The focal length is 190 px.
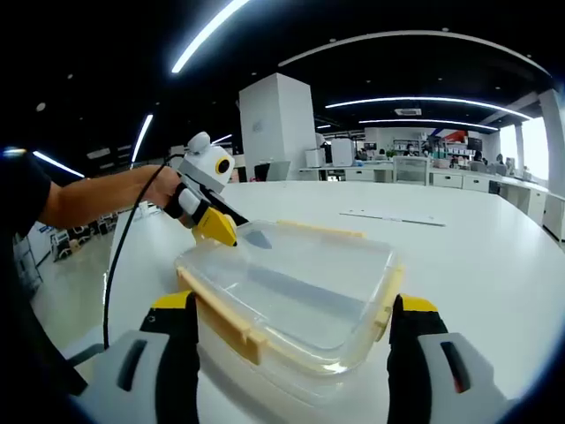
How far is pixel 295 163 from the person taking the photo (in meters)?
3.229

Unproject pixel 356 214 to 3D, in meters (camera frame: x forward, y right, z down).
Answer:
(0.497, 0.177, -0.004)

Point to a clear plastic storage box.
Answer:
[300, 291]

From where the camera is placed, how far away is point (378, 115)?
201.65 inches

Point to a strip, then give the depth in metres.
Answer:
[394,218], 0.427 metres

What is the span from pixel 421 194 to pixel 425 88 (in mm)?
4344

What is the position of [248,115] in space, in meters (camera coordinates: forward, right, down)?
(3.286, -0.884, -2.019)

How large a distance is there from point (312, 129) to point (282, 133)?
0.940 m

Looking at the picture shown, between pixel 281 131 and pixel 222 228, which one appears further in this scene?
pixel 281 131

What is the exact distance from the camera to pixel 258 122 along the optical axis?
10.445 ft

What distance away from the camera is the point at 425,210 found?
1.491 feet

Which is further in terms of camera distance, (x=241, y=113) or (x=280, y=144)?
(x=241, y=113)

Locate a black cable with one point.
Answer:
(113, 266)

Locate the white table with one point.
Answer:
[494,256]

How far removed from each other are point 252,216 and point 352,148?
230.2cm

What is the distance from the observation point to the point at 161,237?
477 millimetres

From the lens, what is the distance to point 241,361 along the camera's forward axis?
126 millimetres

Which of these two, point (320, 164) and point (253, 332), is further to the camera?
point (320, 164)

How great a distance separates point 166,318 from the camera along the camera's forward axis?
6.7cm

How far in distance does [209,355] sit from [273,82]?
3614 mm

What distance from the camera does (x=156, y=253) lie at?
368mm
